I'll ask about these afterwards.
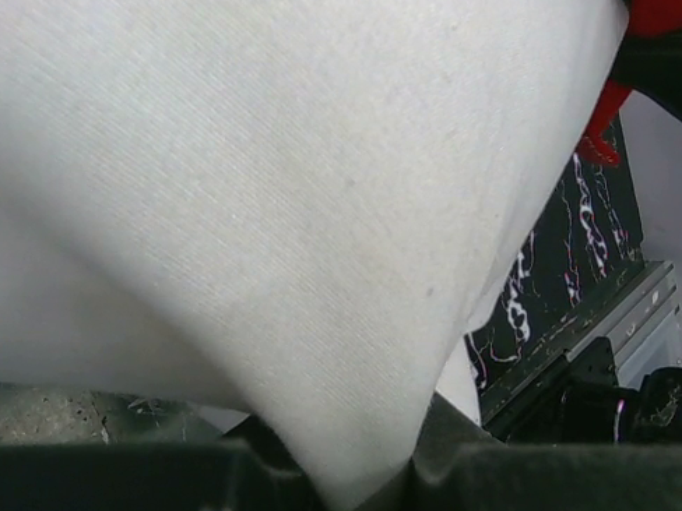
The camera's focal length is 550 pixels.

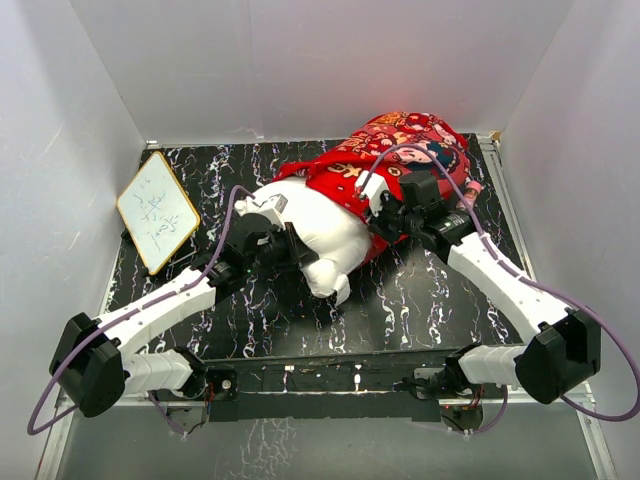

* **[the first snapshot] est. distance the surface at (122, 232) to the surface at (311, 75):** 1 inch
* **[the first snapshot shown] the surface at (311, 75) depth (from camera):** 3 inches
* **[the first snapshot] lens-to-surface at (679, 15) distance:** 6 inches
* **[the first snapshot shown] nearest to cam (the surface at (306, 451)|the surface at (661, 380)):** the surface at (306, 451)
